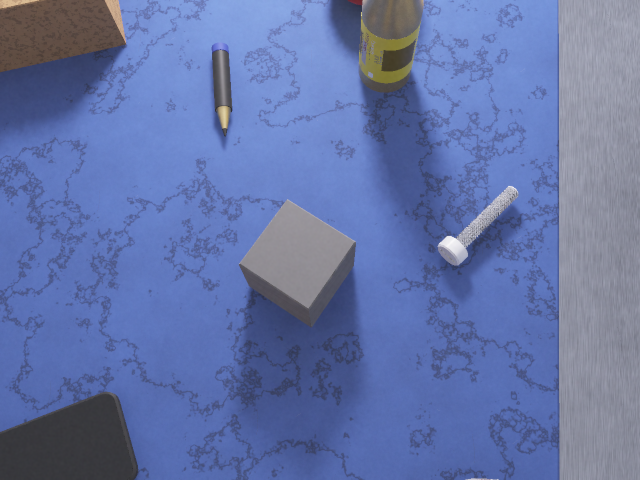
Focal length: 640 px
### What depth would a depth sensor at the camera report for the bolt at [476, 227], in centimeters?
50.9

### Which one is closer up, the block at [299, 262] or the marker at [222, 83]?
block

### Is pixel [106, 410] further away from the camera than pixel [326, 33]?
Nope

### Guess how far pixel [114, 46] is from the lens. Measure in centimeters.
59.1

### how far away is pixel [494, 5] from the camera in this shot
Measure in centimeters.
60.0

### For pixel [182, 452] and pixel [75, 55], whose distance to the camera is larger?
pixel [75, 55]

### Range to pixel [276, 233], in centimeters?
46.3

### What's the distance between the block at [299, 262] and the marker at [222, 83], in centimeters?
19.8

